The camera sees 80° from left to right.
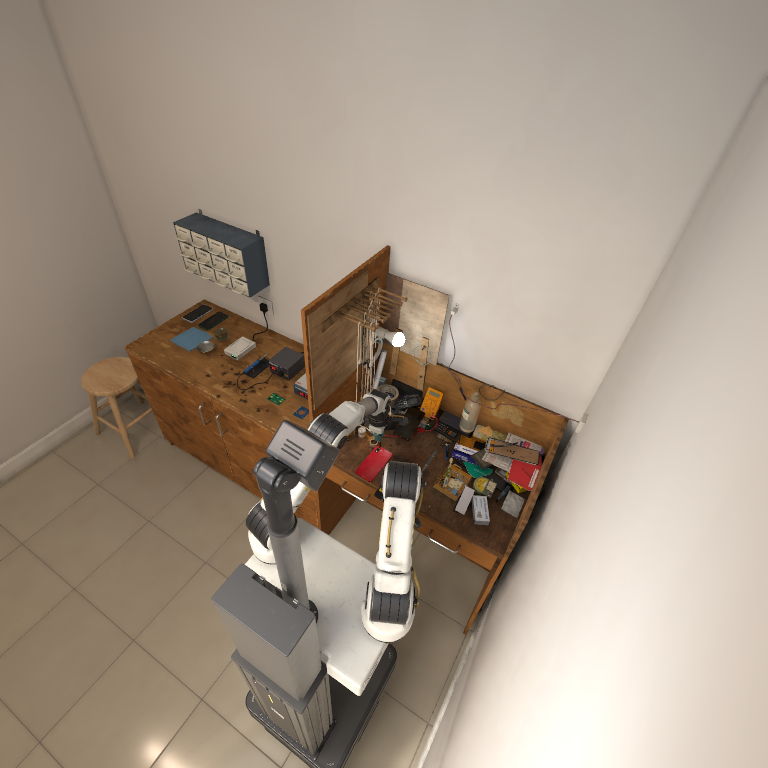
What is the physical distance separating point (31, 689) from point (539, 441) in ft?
7.309

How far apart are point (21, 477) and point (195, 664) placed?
147.5cm

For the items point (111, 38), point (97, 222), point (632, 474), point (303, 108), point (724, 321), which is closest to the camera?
point (724, 321)

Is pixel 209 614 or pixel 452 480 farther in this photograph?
pixel 209 614

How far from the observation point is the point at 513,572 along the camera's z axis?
1519 millimetres

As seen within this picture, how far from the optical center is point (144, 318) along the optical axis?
2813 mm

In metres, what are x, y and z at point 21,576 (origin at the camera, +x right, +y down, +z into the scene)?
(-1.674, 0.889, 2.092)

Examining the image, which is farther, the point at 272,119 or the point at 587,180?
the point at 272,119

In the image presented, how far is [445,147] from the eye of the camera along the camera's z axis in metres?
1.322

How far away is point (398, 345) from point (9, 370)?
1.991 meters

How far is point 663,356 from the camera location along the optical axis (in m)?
0.661

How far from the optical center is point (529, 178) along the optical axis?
1.253 m

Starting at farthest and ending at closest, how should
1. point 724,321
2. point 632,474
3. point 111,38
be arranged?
1. point 111,38
2. point 632,474
3. point 724,321

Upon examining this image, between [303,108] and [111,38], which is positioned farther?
[111,38]

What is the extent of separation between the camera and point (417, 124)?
4.348 feet

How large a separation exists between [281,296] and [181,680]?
166.7 cm

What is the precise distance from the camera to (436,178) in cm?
139.0

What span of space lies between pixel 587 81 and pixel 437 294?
73.4 centimetres

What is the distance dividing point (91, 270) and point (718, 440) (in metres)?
2.824

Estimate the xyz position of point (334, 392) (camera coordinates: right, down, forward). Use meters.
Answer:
(-0.185, 0.032, 1.697)

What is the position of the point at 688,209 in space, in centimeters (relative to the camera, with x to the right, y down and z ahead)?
(74.3, -42.6, 110.7)

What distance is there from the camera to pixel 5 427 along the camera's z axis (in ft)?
7.695

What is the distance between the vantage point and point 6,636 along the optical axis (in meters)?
1.915
